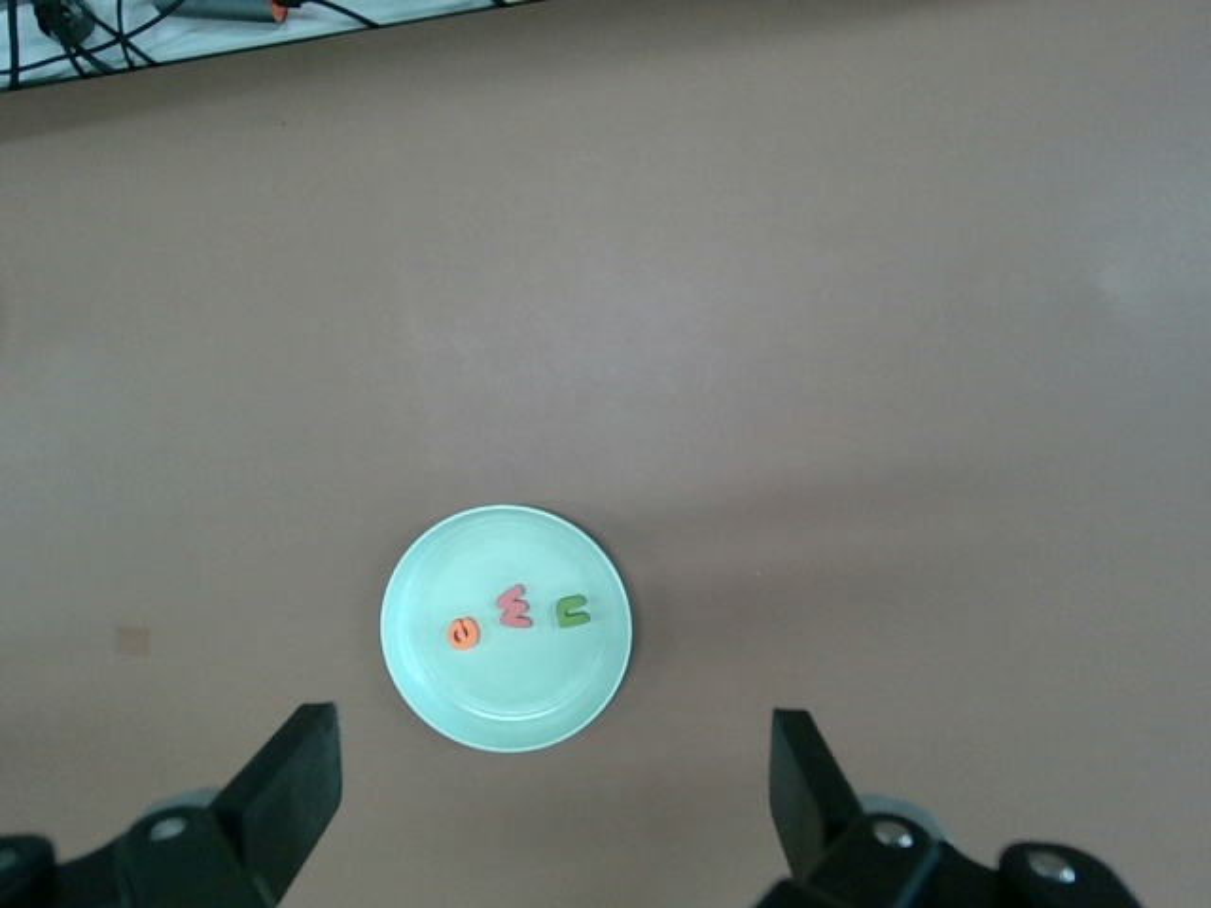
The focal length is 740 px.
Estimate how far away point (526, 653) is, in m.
0.593
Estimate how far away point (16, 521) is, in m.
0.612
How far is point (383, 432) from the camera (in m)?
0.593
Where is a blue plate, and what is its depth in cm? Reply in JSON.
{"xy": [506, 613], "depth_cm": 59.1}
